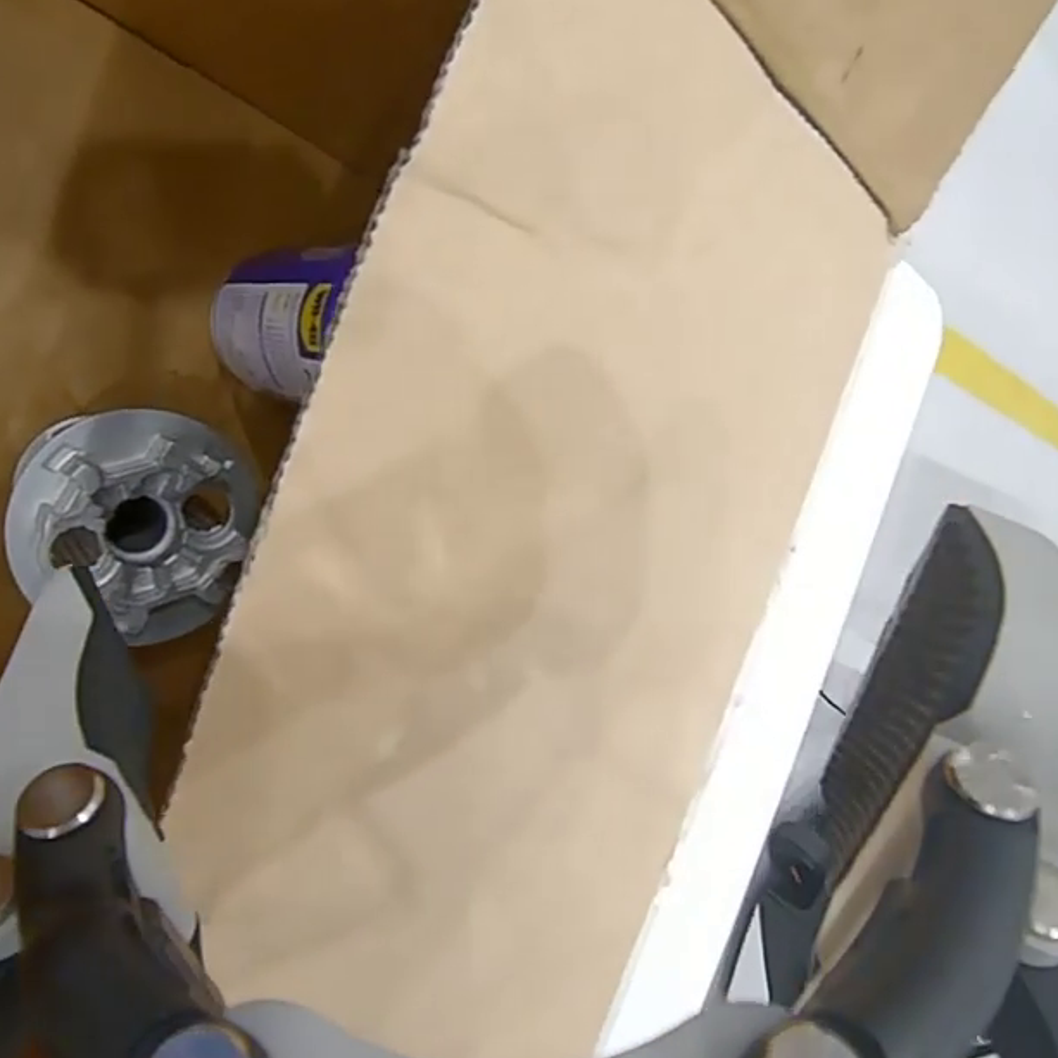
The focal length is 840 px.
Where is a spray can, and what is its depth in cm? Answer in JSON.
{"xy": [273, 314], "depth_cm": 22.4}
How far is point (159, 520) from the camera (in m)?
0.244
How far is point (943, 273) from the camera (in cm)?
161.3
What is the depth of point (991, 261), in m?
1.726
